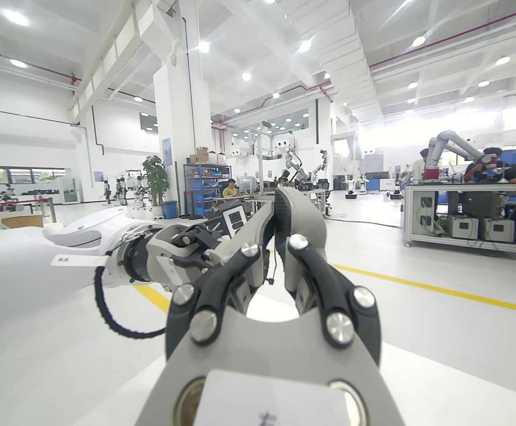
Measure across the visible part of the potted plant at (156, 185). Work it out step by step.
Actual size ≈ 54.2 cm
Edges: (148, 187), (168, 184)
Apparent size = √((168 − 148)² + (187 − 184)²) = 20 px
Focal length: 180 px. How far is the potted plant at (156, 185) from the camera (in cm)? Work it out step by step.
Depth = focal length × actual size ÷ apparent size = 180 × 54.2 ÷ 20 = 487.8 cm
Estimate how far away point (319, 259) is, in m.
0.08
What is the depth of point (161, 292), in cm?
179.4
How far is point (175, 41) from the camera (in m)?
4.30
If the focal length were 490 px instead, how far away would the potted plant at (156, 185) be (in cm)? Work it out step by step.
Depth = focal length × actual size ÷ apparent size = 490 × 54.2 ÷ 20 = 1327.9 cm
